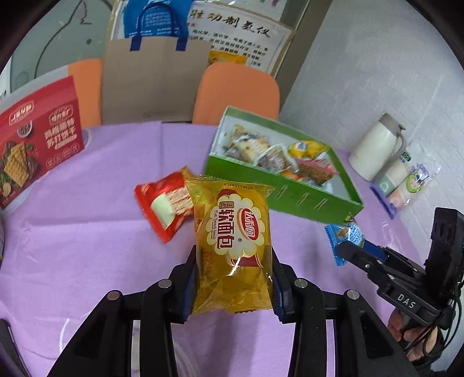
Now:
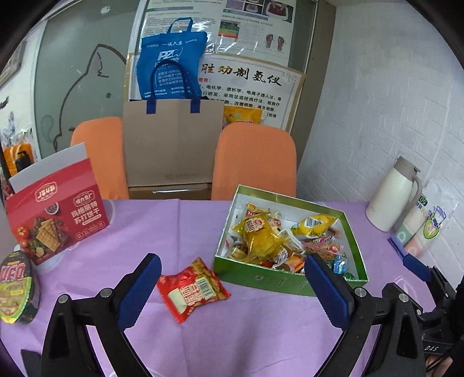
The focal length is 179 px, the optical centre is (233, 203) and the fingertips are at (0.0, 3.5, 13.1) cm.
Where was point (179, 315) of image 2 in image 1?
[164, 232]
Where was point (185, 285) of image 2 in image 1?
[173, 190]
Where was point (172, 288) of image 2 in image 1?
[157, 194]
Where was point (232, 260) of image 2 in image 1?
[227, 160]
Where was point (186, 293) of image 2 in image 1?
[173, 199]
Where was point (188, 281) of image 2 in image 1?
[176, 185]
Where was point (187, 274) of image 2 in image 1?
[175, 178]
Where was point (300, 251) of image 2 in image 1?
[293, 169]
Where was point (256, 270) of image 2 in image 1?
[254, 173]
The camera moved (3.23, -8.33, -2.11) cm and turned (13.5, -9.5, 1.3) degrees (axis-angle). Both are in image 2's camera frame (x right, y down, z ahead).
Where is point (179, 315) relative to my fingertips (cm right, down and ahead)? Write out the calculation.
Match in image 1: (164, 232)
Lens distortion: too large to triangulate
Depth by eye ≈ 21.3 cm
Right of the camera ≈ -7.8 cm
Down from the camera ≈ 16.1 cm
From the fingertips = (right, down, depth) - fingertips = (-7.8, 16.1, 21.3) - (0.0, 3.5, 13.1) = (-7.8, 12.6, 8.2) cm
Would the fingertips close on that exact spot? no
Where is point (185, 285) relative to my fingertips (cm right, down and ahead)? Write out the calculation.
Match in image 1: (173, 190)
Lens distortion: too large to triangulate
Depth by eye ≈ 22.8 cm
Right of the camera ≈ -6.7 cm
Down from the camera ≈ 11.6 cm
From the fingertips = (right, down, depth) - fingertips = (-6.7, 11.6, 22.8) - (0.0, 3.5, 13.1) = (-6.7, 8.1, 9.7) cm
Would the fingertips close on that exact spot? no
